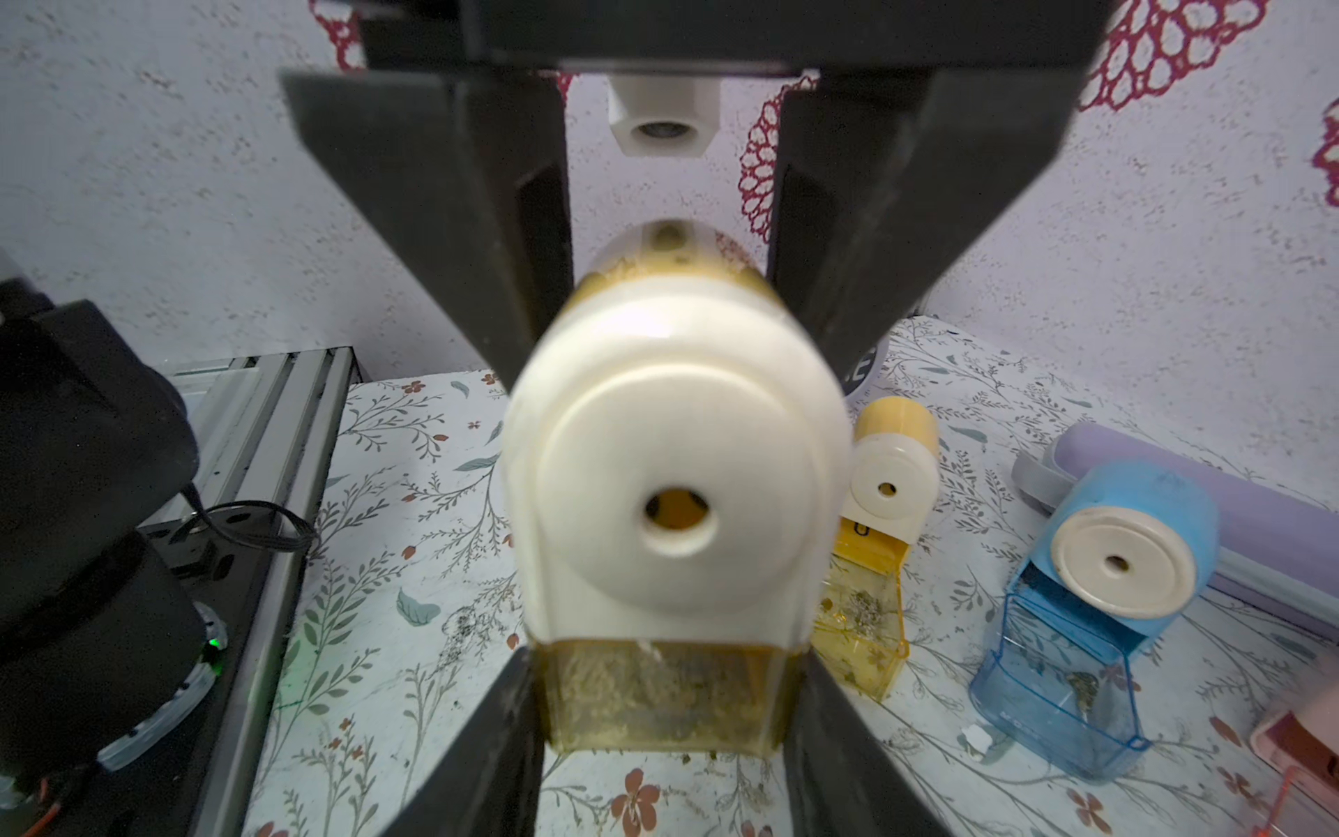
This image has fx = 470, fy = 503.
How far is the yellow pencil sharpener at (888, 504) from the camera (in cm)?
23.3
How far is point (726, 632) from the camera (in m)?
0.071
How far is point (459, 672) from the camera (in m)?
0.213
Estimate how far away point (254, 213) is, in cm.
37.4
